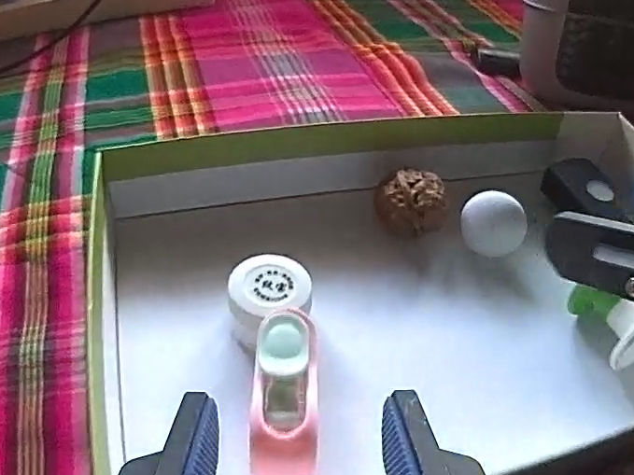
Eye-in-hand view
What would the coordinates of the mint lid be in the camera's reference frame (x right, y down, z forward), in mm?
[-4, 23, 162]
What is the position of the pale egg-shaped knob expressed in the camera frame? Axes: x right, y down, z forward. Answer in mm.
[74, -15, 210]
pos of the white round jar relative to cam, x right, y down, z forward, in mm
[-9, 10, 179]
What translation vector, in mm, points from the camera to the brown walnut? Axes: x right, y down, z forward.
[41, -22, 212]
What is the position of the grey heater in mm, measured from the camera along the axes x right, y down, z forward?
[174, -142, 256]
